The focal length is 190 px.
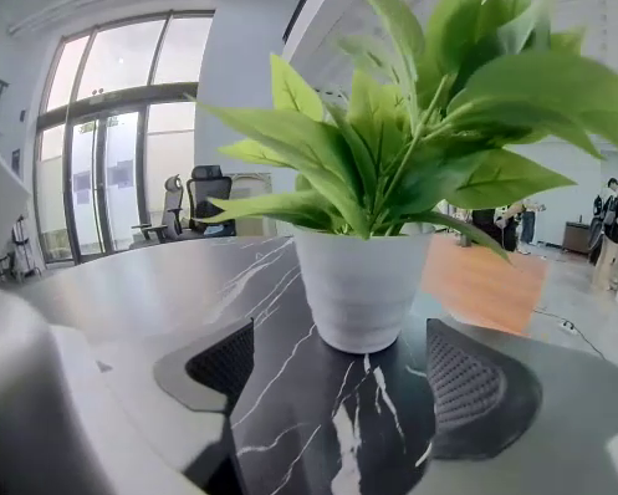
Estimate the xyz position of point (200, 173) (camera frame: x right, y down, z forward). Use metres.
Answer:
(-1.246, -0.803, 1.943)

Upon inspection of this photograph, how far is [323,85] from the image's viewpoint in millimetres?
2386

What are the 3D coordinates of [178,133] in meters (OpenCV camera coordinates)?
(-2.149, -1.729, 2.462)

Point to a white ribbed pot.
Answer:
(361, 289)

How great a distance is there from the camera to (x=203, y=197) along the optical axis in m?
1.994

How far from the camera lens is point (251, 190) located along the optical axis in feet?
8.925

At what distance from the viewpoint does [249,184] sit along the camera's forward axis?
2.705 meters

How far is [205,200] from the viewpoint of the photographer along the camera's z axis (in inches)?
79.01

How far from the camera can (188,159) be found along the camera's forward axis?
2.627 metres

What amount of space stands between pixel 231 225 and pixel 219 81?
2354 millimetres

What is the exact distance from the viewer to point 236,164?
8.683ft

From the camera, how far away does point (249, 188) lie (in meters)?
2.711
